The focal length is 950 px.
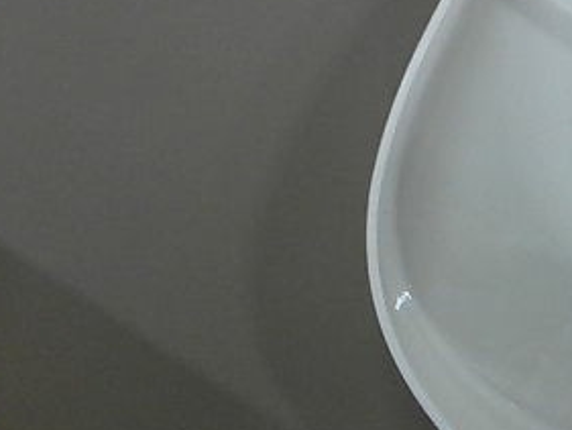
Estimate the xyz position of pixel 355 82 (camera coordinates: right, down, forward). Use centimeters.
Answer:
(2.5, -4.8, 34.1)

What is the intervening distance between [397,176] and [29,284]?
0.447 ft

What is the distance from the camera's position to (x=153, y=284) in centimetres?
35.1

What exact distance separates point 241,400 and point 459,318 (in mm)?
84

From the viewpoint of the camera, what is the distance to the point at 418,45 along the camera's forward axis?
34.0 centimetres

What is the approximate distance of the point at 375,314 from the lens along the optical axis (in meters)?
0.35

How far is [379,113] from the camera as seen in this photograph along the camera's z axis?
34.3 centimetres

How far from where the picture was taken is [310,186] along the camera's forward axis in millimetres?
346

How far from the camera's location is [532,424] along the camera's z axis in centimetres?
35.3

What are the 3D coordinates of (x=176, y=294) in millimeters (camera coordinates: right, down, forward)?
(-39, 28, 352)

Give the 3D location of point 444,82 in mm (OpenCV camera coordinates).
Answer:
(58, -48, 341)

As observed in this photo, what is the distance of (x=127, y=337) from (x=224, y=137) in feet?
0.26

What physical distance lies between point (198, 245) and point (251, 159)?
3.6cm

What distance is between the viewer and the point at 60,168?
34.7 cm

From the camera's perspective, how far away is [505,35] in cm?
33.8

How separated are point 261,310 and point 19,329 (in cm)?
8.5

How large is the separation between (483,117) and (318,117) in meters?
0.06

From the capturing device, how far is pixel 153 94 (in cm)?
34.2
